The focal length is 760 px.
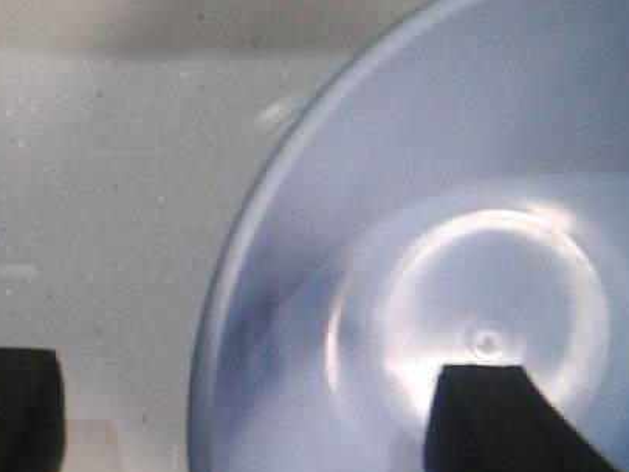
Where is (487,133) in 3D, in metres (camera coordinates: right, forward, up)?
(0.034, 0.152, 0.020)

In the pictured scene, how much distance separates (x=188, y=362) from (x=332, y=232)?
0.04m

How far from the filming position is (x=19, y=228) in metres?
0.15

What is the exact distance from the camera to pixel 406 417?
0.551ft

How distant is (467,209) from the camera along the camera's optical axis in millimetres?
169

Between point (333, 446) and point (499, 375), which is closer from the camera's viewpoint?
point (499, 375)

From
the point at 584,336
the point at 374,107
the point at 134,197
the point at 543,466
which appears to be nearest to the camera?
the point at 543,466

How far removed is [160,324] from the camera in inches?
6.22

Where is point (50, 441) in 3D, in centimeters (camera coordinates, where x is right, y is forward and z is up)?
(-3.6, 10.1, -2.8)

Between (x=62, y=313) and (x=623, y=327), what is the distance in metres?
0.12

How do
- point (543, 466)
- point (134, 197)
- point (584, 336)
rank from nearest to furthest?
point (543, 466), point (134, 197), point (584, 336)

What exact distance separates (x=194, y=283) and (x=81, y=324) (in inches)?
0.97

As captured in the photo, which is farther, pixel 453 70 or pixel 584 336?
pixel 584 336

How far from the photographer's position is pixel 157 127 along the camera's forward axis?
0.512 feet

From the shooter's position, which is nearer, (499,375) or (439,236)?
(499,375)

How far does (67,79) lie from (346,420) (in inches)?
3.58

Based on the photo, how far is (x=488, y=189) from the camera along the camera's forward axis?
166 mm

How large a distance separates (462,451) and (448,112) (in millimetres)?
66

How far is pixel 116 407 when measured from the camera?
0.514ft

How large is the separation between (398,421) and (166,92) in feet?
0.28

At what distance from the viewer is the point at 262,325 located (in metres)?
0.14

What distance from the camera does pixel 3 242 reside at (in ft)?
0.49

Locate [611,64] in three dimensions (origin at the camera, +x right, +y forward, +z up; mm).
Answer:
(52, 141, 31)
